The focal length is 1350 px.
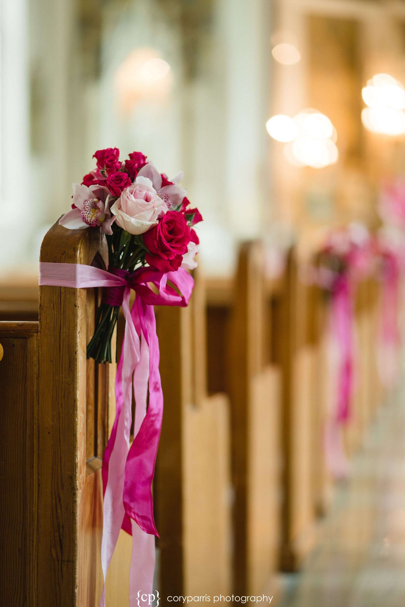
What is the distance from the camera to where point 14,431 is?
2.36 metres

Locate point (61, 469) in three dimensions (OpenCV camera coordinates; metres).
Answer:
(-0.24, 0.29, 2.32)

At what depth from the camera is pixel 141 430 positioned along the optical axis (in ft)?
8.18

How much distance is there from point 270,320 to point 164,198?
423 centimetres

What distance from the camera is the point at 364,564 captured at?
516 cm

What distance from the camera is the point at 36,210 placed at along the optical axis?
1077cm

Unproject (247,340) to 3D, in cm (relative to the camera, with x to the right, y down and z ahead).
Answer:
(14, 12, 432)

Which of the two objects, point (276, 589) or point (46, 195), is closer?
point (276, 589)

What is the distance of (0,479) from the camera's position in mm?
2355

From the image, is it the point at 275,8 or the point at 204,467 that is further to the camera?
the point at 275,8

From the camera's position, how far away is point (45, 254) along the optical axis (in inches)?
90.9

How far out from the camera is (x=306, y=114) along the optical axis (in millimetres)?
15996

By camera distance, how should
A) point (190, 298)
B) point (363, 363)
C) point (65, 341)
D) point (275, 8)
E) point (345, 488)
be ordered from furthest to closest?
point (275, 8) > point (363, 363) > point (345, 488) > point (190, 298) > point (65, 341)

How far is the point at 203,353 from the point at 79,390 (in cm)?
116

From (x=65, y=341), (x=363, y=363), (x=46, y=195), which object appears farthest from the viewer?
(x=46, y=195)

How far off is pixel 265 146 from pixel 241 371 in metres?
10.2

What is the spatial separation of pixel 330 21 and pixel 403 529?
1123cm

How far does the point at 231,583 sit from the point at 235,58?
9.72 m

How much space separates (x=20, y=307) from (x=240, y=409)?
88cm

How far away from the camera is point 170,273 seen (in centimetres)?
256

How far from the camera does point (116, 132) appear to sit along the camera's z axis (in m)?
12.4

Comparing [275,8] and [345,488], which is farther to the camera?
[275,8]

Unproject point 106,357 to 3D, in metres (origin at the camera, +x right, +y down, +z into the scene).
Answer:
(-0.18, 0.10, 2.48)
